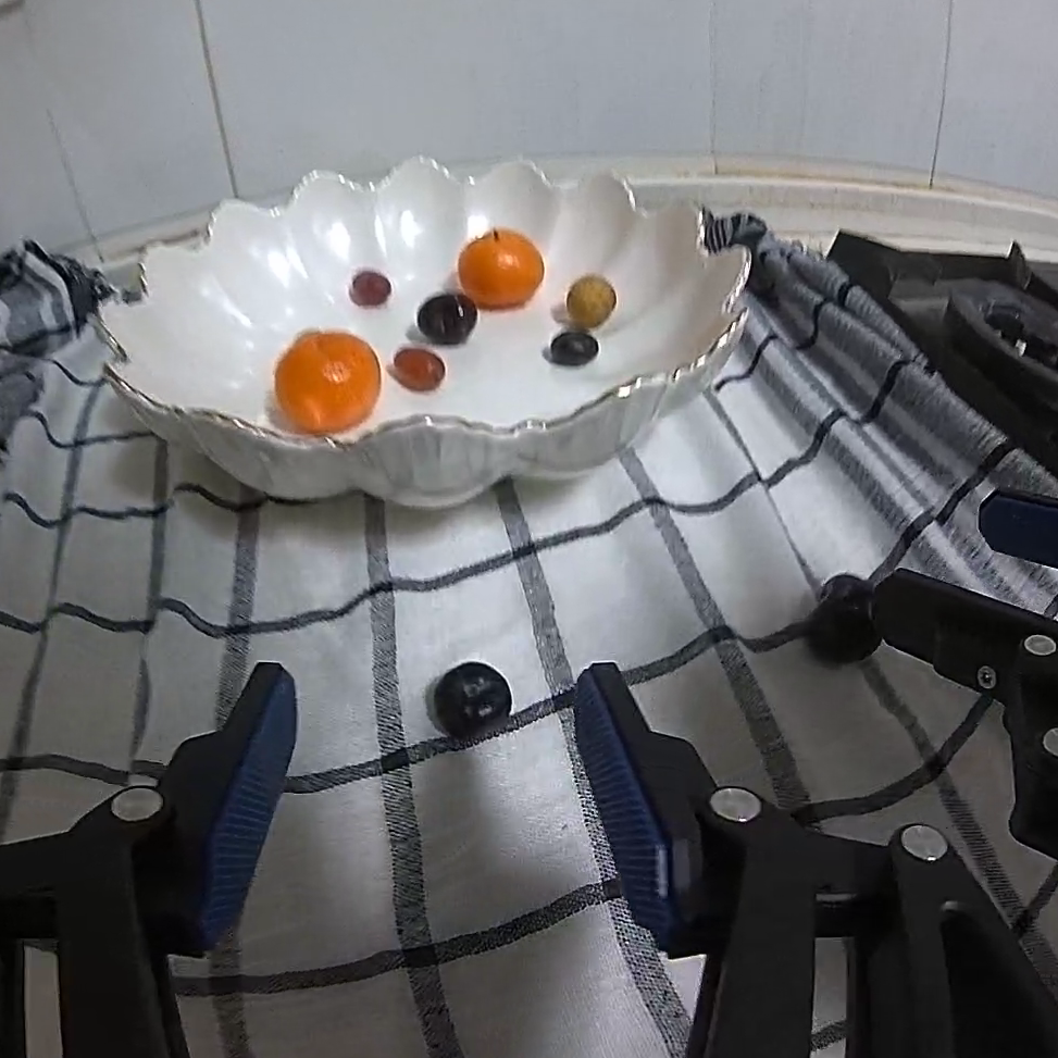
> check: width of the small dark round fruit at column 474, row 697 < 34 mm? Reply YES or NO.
YES
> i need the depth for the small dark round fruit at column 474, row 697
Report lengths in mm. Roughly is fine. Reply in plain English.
181 mm, roughly.
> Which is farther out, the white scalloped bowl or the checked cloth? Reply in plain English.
The white scalloped bowl lies farther out.
